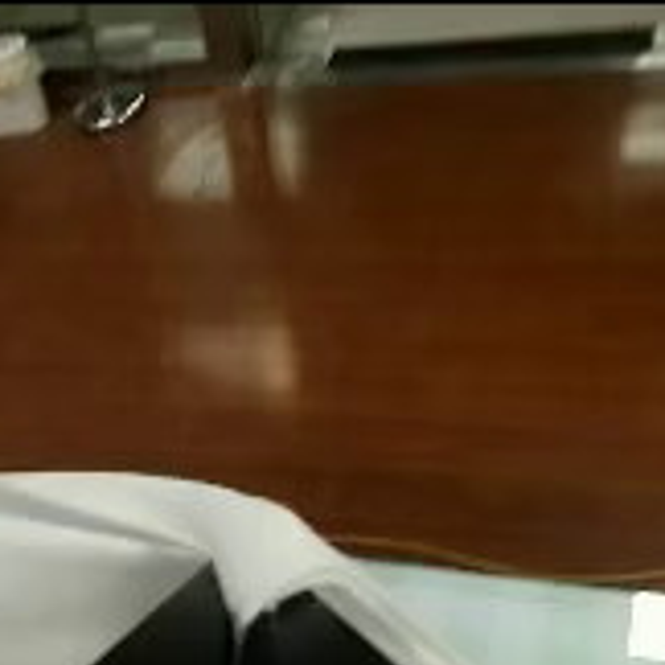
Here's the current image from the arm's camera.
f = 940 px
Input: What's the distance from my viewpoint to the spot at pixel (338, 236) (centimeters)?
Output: 187.6 centimeters.
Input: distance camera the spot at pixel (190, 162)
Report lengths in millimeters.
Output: I'd say 2170 millimeters.
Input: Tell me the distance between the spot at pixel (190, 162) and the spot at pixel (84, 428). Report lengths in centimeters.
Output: Best guess: 83.5 centimeters.
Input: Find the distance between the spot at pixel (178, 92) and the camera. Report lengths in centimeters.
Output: About 241.5 centimeters from the camera.
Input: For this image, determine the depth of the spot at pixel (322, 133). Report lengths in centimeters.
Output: 218.1 centimeters, roughly.
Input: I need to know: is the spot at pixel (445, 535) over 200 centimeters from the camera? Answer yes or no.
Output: No.
